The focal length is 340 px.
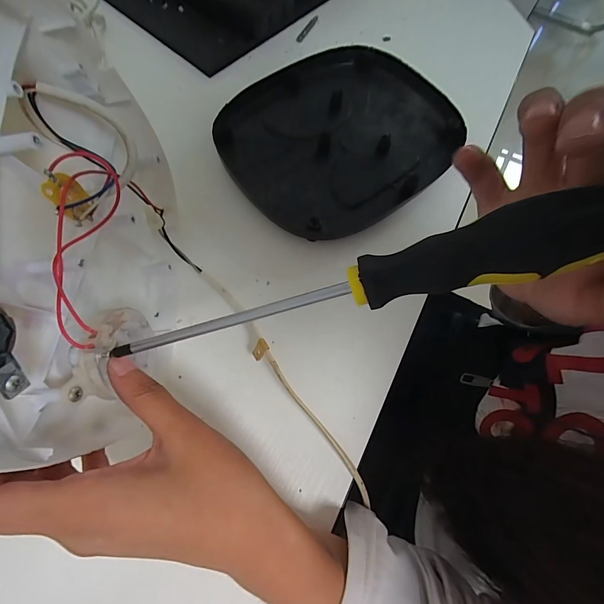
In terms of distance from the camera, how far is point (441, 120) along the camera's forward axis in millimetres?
340

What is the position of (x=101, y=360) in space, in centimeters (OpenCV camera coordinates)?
(-10.1, 2.9, 17.0)

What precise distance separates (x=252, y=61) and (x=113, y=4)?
0.185 m

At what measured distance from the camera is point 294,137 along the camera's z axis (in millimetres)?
329

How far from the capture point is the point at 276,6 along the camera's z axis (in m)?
0.369

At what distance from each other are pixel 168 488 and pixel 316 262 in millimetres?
194

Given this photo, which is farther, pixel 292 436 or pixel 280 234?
pixel 280 234

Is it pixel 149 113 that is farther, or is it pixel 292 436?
pixel 149 113

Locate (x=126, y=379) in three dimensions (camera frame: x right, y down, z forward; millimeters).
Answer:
(-87, 38, 167)

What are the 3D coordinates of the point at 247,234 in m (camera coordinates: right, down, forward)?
(-0.047, -0.059, 0.293)

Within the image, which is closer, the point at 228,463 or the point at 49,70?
the point at 228,463

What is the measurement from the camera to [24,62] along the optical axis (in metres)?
0.189

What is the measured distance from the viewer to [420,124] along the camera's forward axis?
34.4 centimetres

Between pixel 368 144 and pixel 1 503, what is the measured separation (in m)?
0.353

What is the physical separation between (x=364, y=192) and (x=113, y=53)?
0.333 meters

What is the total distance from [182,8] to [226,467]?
0.482 metres

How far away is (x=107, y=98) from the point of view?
9.06 inches

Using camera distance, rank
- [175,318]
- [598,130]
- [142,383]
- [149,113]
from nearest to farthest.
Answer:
1. [598,130]
2. [142,383]
3. [175,318]
4. [149,113]

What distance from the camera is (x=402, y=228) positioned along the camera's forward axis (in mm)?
302

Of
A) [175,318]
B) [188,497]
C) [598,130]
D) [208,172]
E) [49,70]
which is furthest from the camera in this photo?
[208,172]

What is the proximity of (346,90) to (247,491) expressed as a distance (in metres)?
0.377

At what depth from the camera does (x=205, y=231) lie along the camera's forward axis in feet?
0.981

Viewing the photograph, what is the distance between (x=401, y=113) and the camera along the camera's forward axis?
1.130ft
